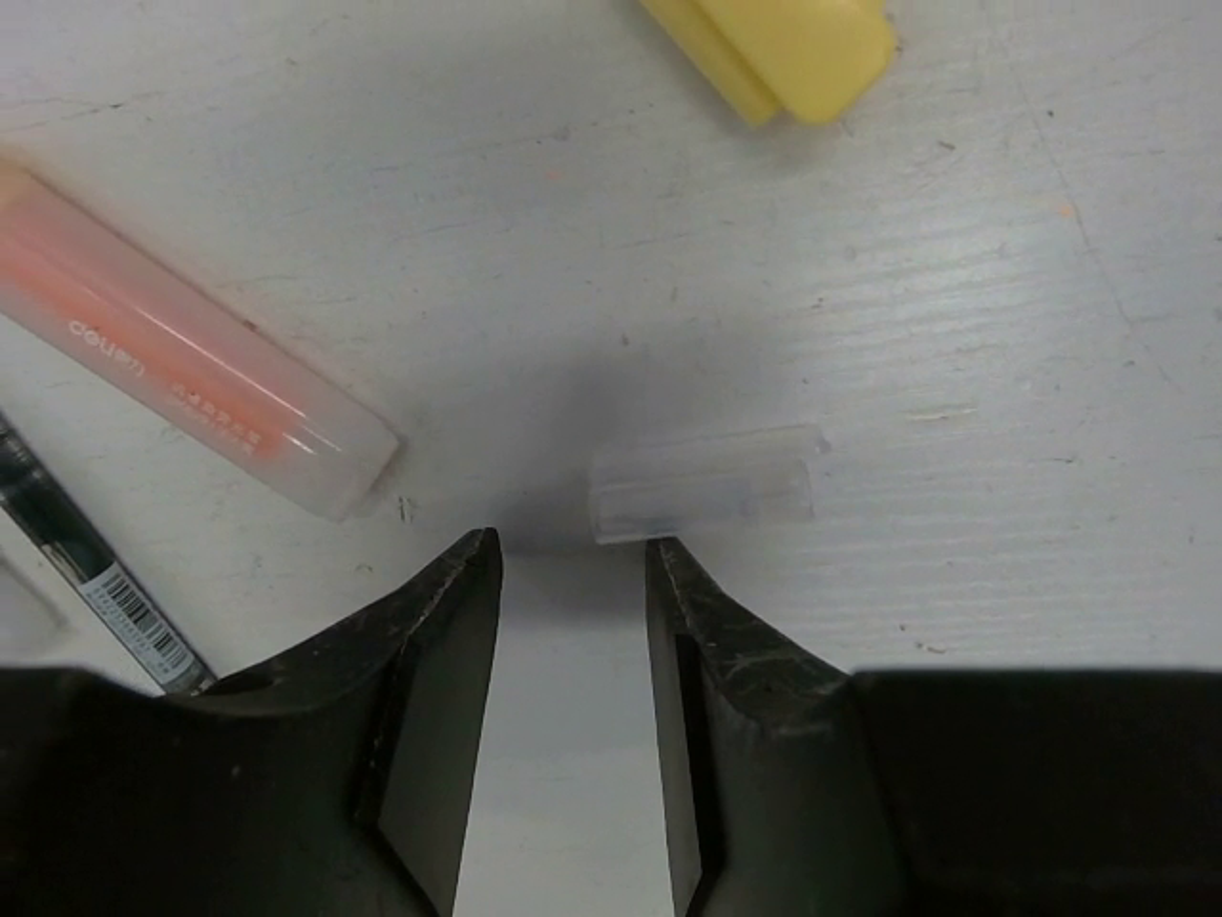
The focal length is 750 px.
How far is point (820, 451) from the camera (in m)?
0.14
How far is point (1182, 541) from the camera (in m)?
0.14
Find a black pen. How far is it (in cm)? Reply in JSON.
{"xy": [86, 564], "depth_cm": 16.2}
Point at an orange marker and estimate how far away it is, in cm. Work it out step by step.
Location: (189, 354)
Edge pixels: (134, 398), (206, 294)
Span in the image = sqrt((206 - 134)**2 + (398 - 294)**2) = 126 px
Real span ~ 2.2 cm
Depth = focal length * real span / span in the image = 750 * 2.2 / 126 = 13.1 cm
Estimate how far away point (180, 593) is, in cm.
17.1
